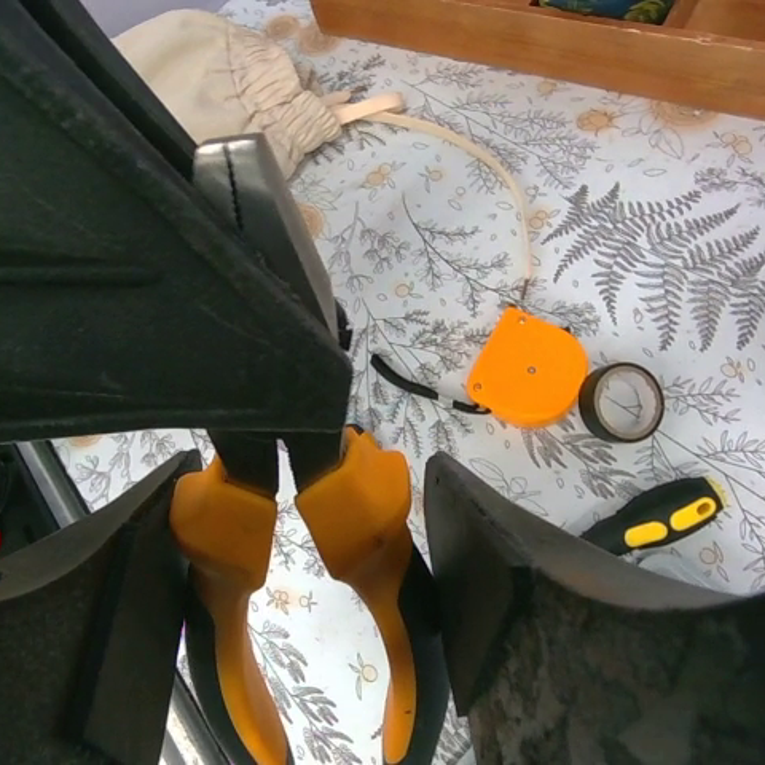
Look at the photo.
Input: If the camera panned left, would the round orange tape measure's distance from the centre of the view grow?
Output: yes
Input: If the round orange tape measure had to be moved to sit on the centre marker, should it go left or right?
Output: left
